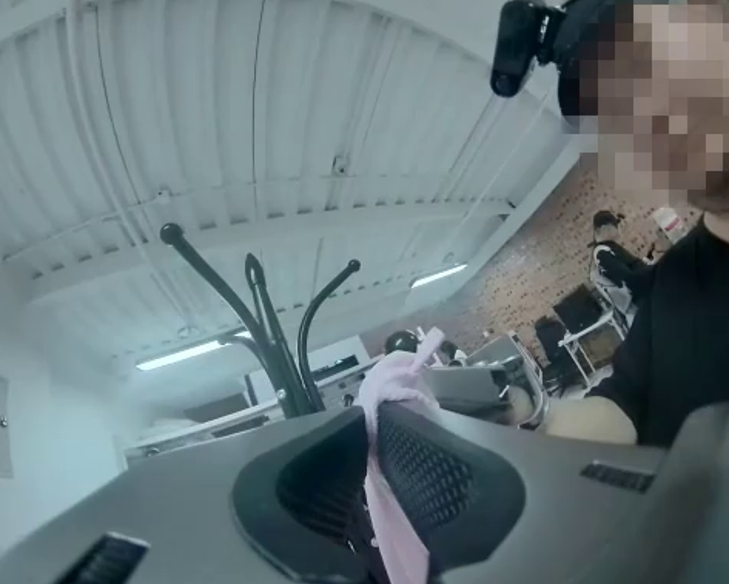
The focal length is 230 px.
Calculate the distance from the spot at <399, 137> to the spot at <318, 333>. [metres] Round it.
2.6 m
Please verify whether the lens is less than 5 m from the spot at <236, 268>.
yes
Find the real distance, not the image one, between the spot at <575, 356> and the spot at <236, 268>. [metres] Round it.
4.1 m
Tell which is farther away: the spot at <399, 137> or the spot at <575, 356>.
the spot at <575, 356>
